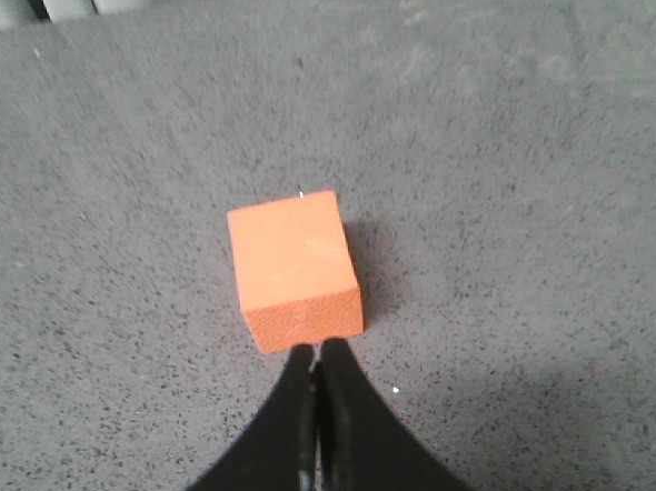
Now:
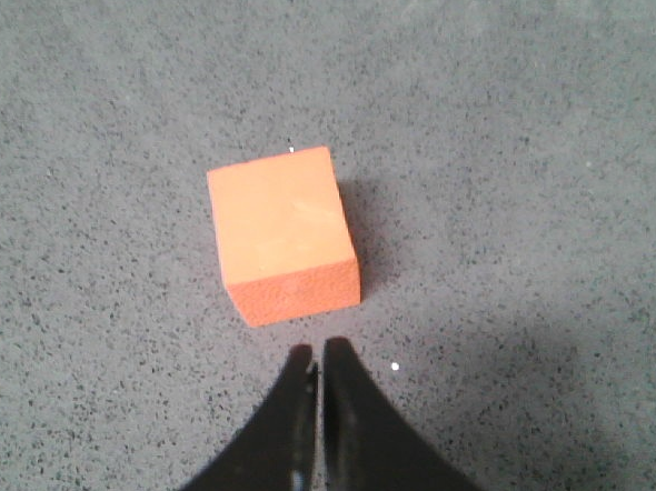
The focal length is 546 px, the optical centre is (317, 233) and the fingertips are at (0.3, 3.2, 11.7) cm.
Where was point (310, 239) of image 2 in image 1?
[318, 270]
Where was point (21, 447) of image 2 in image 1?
[51, 463]
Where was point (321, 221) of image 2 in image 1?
[328, 255]
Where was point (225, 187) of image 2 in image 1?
[243, 225]
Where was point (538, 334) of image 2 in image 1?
[526, 361]
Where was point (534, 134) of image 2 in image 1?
[519, 182]
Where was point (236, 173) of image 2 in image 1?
[253, 213]
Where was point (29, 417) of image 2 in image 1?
[59, 435]
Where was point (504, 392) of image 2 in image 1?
[495, 414]
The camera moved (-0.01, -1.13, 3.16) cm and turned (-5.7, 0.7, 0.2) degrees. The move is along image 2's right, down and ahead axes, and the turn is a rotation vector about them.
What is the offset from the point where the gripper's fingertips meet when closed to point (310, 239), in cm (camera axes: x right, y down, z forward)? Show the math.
In image 1: (318, 270)
Lens distortion: small
Corrected for the turn = (318, 270) rotated by (5.7, -0.7, -0.2) degrees = (311, 216)
Disparity in y = 216 - 239 = -23 px
Pixels from centre = 216 - 233 = -17 px
Depth = (focal length × move down - pixels from centre × move ahead) / disparity = (546 × (-1.13) - (-17) × 3.16) / (-23) = (-616.98 - (-53.72)) / (-23) = -563.26 / (-23) = 24.5 cm
Right of the camera = (x - centre x) × depth / focal length = (310 - 317) × 24.5 / 546 = -0.3 cm
Down from the camera = (y - centre y) × depth / focal length = (239 - 233) × 24.5 / 546 = 0.3 cm
From the fingertips = (right, down, depth) - fingertips = (-0.3, 0.3, 24.5) - (0.3, 3.2, 11.7) = (-0.6, -2.9, 12.8) cm
Is that point where the fingertips would close? no
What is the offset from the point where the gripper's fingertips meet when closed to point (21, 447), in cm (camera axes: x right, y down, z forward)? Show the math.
In image 1: (51, 463)
Lens distortion: small
Corrected for the turn = (51, 463) rotated by (5.7, -0.7, -0.2) degrees = (53, 403)
Disparity in y = 403 - 447 = -44 px
Pixels from centre = 403 - 233 = 170 px
Depth = (focal length × move down - pixels from centre × move ahead) / disparity = (546 × (-1.13) - 170 × 3.16) / (-44) = (-616.98 - 537.2) / (-44) = -1154.18 / (-44) = 26.2 cm
Right of the camera ≈ -14.1 cm
Down from the camera ≈ 10.1 cm
From the fingertips = (right, down, depth) - fingertips = (-14.1, 10.1, 26.2) - (0.3, 3.2, 11.7) = (-14.4, 6.9, 14.5) cm
Is that point where the fingertips would close? no
